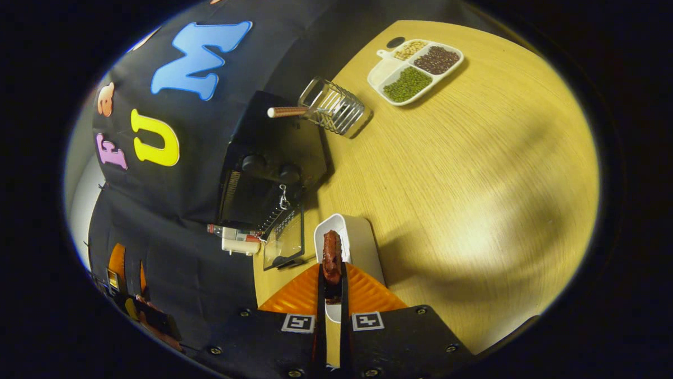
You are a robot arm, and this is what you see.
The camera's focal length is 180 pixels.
[INFO] the divided bean tray depth (from camera): 18 centimeters
[INFO] pixel of the white dish: (356, 243)
[INFO] pixel of the pale wooden counter: (473, 170)
